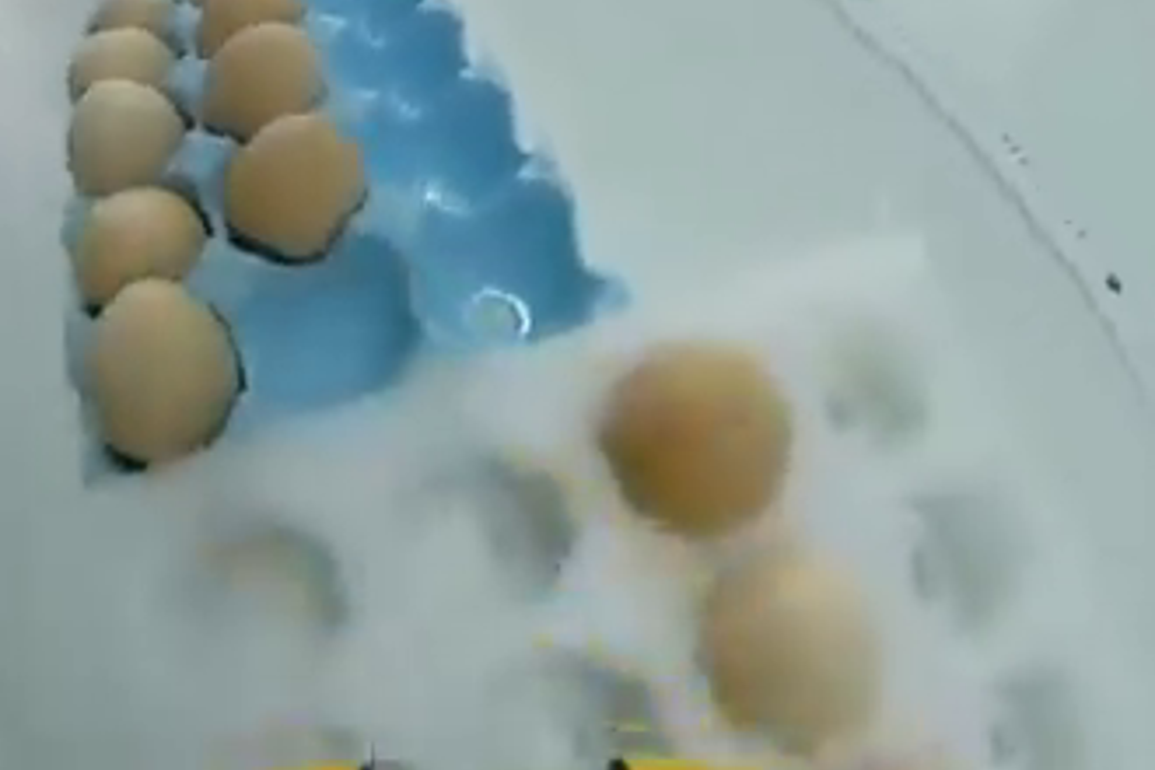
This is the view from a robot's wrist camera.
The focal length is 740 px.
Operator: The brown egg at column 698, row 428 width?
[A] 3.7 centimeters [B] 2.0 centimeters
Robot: [A] 3.7 centimeters
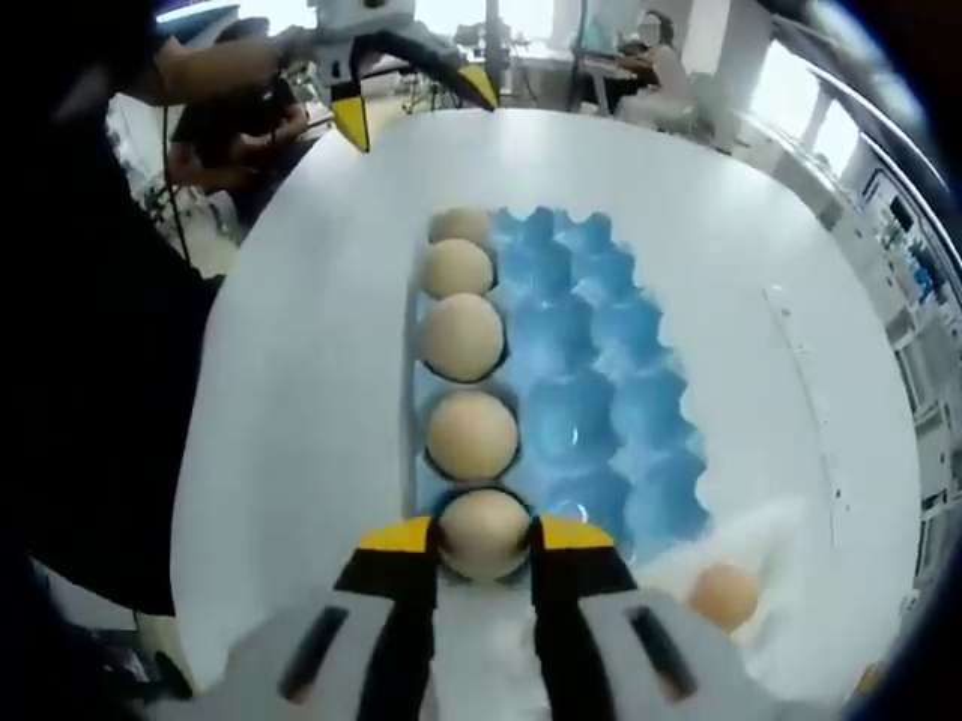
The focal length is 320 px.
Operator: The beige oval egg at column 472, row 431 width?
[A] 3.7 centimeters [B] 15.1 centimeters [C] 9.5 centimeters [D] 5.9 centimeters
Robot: [A] 3.7 centimeters
